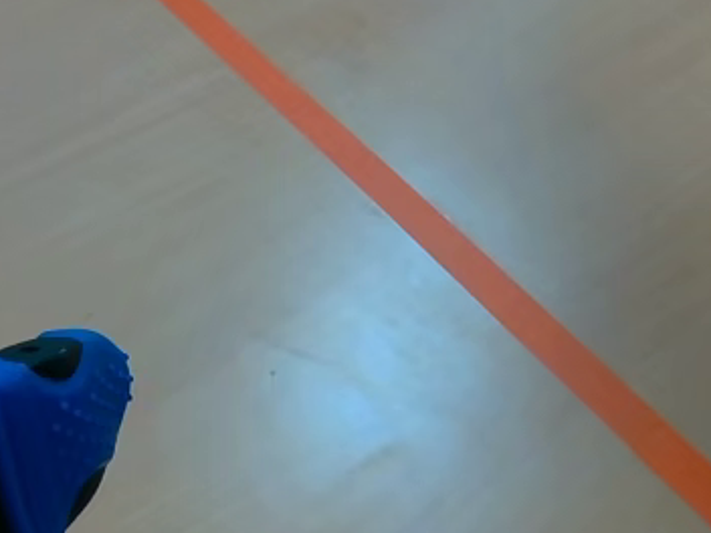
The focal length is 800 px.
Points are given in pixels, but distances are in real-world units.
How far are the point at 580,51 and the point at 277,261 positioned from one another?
0.200 metres

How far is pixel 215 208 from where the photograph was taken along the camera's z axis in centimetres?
37.5

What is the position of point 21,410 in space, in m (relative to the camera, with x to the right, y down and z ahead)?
(-0.038, 0.017, 0.090)

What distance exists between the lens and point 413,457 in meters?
0.301

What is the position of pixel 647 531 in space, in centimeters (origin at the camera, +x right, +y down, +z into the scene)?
(10.7, 9.7, 27.9)

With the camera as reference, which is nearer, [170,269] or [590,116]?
[170,269]

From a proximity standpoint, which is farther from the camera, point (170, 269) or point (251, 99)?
point (251, 99)

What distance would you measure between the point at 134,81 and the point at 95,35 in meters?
0.046

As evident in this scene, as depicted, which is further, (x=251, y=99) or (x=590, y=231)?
(x=251, y=99)

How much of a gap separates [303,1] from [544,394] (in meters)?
0.266

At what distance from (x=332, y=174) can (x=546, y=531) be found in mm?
191

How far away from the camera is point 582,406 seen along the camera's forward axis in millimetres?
309

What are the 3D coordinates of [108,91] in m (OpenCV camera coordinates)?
(-0.128, -0.090, 0.424)

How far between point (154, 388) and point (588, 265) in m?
0.192

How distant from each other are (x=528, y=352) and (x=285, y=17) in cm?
23.9

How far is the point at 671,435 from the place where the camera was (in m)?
0.300

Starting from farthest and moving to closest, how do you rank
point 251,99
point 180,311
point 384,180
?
point 251,99 → point 384,180 → point 180,311

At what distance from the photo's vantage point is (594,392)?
0.312 m

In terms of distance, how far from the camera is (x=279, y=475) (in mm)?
299

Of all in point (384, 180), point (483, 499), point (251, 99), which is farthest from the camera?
point (251, 99)

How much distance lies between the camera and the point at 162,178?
0.387 m

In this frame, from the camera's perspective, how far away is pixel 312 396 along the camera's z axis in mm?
318

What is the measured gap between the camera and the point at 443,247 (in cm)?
35.6
